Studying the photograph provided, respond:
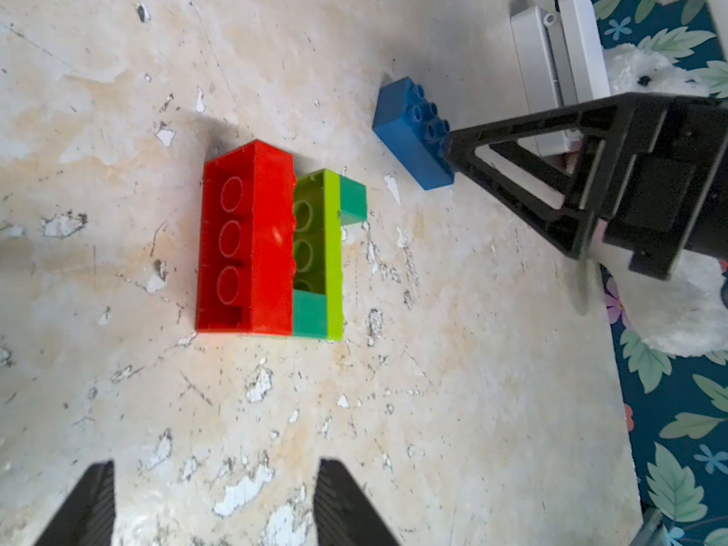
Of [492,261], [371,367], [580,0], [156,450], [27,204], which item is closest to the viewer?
[27,204]

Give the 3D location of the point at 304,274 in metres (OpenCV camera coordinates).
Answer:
(-0.025, 0.000, 0.191)

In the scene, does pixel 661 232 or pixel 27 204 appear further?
pixel 661 232

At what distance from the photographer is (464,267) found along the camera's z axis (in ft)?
1.19

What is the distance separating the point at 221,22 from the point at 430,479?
25.3cm

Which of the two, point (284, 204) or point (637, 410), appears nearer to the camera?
point (284, 204)

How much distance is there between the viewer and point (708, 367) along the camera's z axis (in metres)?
0.72

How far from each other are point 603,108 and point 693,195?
43 millimetres

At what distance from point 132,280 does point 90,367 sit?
3.0 cm

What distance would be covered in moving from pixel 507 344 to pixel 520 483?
90 millimetres

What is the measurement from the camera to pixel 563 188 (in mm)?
255

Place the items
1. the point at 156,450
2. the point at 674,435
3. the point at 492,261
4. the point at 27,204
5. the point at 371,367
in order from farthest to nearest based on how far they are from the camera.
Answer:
the point at 674,435 → the point at 492,261 → the point at 371,367 → the point at 156,450 → the point at 27,204

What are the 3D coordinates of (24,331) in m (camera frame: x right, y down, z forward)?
(-0.097, 0.017, 0.115)

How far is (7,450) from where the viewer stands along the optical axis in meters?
0.11

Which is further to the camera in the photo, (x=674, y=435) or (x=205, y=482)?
(x=674, y=435)

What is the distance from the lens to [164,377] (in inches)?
6.03

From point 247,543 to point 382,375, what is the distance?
110 millimetres

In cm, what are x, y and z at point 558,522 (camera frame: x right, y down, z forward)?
(14.1, 18.2, 45.1)

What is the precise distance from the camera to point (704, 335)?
0.56 meters

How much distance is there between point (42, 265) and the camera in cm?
12.0

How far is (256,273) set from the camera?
0.15 meters

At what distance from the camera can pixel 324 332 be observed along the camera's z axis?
0.18 m

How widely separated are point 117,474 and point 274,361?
7.7 cm
